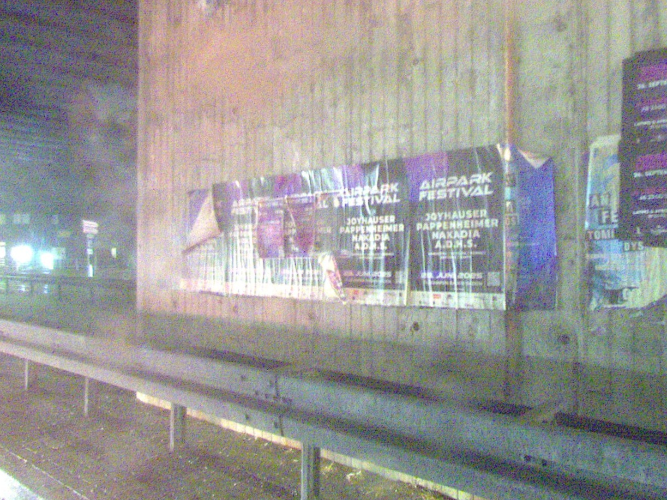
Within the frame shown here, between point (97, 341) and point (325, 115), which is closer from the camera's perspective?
point (325, 115)

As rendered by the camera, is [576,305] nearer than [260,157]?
Yes

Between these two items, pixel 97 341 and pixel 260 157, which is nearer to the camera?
pixel 260 157

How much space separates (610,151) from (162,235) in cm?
367

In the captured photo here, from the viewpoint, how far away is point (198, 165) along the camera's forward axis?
4463mm

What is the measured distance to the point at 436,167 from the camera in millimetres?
2994

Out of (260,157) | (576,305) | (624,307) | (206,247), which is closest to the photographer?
(624,307)

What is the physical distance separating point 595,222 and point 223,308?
2801 millimetres

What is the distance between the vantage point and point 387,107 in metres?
3.20

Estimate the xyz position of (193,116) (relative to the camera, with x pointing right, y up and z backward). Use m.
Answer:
(-1.15, 1.07, -4.55)

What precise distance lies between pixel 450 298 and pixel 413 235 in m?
0.42

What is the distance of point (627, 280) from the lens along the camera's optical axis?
2321mm

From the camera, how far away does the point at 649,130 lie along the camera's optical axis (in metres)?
2.27

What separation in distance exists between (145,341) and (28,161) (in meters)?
15.1

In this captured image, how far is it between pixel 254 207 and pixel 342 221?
2.78 ft

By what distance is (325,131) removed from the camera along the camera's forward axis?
140 inches

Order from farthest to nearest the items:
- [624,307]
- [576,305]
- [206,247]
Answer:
[206,247], [576,305], [624,307]

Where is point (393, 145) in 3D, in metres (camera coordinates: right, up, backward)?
(0.36, 0.60, -3.19)

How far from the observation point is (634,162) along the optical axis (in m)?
2.33

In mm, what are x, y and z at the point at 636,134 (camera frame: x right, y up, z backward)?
(1318, 489, -2299)

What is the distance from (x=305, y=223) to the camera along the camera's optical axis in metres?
3.68

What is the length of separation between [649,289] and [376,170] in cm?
161

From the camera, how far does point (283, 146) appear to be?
12.5ft
